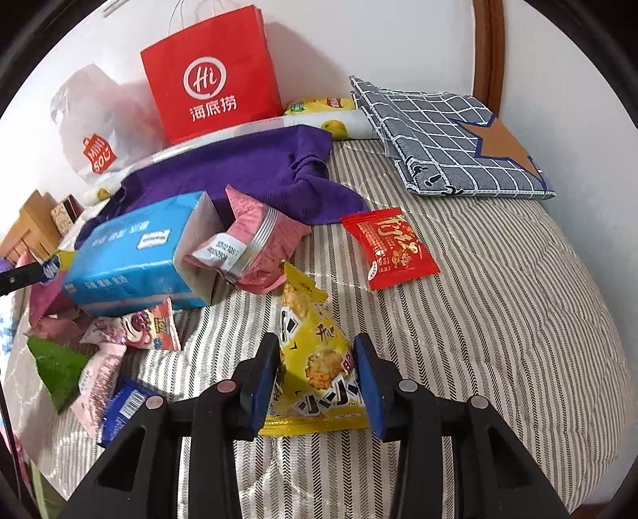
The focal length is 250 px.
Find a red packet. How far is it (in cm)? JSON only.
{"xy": [399, 258], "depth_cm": 16.4}
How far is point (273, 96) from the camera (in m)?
0.343
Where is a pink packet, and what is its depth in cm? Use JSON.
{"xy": [247, 254], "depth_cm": 15.0}
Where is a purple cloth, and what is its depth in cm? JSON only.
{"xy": [278, 166], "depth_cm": 29.6}
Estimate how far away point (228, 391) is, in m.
0.075
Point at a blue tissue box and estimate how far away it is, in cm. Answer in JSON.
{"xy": [129, 265], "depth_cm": 13.3}
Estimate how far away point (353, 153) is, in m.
0.323
